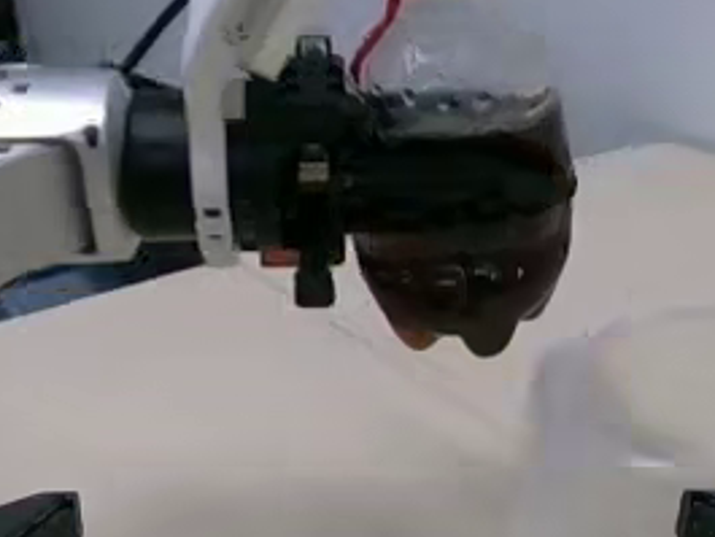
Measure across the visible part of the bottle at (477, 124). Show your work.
Actual size: about 5.3 cm
Endpoints: (389, 124), (562, 124)
Size in pixels = 562 - 389 = 173 px
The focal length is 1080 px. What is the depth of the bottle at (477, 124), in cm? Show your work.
Distance = focal length * actual size / size in pixels = 1080 * 5.3 / 173 = 33.1 cm
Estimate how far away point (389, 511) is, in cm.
47.4
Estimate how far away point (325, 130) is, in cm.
33.1
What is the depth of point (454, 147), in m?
0.328
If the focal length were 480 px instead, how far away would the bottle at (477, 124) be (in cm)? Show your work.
Distance = focal length * actual size / size in pixels = 480 * 5.3 / 173 = 14.7 cm
